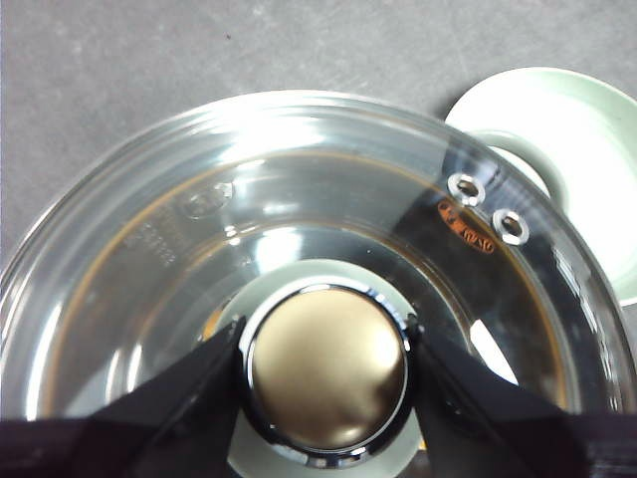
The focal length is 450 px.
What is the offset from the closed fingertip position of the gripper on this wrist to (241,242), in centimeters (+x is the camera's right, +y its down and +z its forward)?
(-4.1, -2.5, 8.9)

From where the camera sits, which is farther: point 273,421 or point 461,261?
point 461,261

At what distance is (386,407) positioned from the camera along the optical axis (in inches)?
4.12

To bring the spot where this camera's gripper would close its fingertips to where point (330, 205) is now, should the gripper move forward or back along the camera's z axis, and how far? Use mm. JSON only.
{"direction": "forward", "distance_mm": 89}

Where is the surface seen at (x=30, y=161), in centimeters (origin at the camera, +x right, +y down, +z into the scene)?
(-22.1, -5.8, 34.0)

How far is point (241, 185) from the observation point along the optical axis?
8.38 inches

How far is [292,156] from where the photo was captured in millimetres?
212

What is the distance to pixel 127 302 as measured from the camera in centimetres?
20.3

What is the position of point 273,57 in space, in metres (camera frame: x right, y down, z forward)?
(-0.045, -0.157, 0.390)

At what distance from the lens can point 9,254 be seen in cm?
31.4

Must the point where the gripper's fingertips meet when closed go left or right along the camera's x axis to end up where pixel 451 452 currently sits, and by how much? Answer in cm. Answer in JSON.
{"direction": "right", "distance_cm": 2.5}

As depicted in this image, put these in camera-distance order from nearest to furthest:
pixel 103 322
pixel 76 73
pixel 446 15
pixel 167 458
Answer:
1. pixel 167 458
2. pixel 103 322
3. pixel 76 73
4. pixel 446 15

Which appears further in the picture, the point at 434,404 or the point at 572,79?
the point at 572,79

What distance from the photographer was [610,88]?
375 mm

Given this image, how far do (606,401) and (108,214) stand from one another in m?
0.213

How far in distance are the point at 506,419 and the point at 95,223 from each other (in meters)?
0.174

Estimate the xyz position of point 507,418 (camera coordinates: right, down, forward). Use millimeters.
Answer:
(30, 30, 76)

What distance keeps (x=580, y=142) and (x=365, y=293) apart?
34.5 centimetres

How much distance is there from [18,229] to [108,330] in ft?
0.590

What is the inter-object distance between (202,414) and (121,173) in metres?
0.137

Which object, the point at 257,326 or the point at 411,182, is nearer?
the point at 257,326

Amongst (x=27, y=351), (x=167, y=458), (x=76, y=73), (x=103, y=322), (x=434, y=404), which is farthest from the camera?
(x=76, y=73)

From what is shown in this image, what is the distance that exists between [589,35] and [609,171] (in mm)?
149

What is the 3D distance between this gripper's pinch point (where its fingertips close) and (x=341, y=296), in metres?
0.025

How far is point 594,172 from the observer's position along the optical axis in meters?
0.368

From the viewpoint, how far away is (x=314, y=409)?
0.103 metres

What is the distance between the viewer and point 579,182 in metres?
0.364
